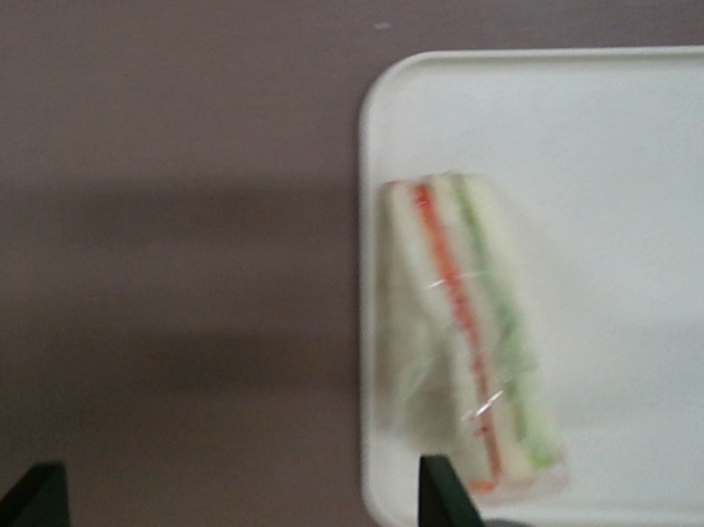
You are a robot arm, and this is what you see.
direct distance point <444, 104>–the cream tray at <667, 160> ... 11.4 centimeters
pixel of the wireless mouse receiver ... not in the image
sandwich visible ... yes
point <647, 502> depth ... 34.5 centimeters
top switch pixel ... no top switch in this image
